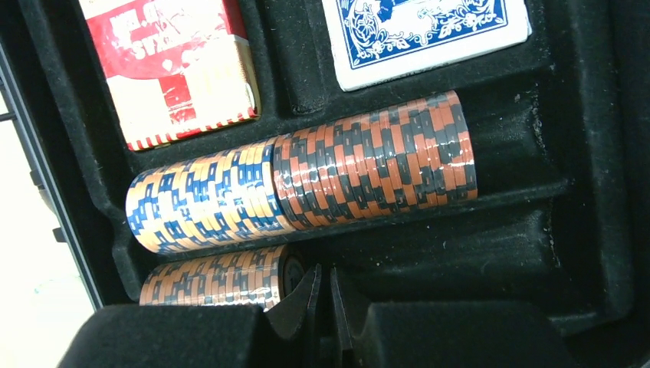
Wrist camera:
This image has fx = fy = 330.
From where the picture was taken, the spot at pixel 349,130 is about 116 mm away.
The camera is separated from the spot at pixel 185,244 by 138 mm.
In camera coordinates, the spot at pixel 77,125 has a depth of 140 mm.
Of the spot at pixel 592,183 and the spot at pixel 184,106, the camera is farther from the spot at pixel 184,106.
